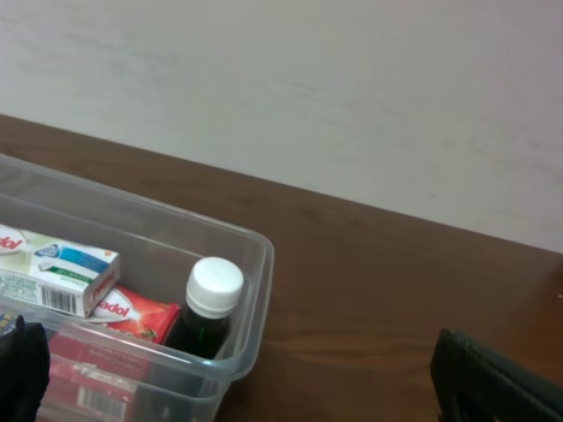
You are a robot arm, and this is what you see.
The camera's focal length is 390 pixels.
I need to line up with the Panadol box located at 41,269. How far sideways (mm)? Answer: Left 133 mm
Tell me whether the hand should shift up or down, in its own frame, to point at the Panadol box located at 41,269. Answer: Down
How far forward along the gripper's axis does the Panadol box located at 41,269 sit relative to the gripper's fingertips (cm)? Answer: 14.8 cm
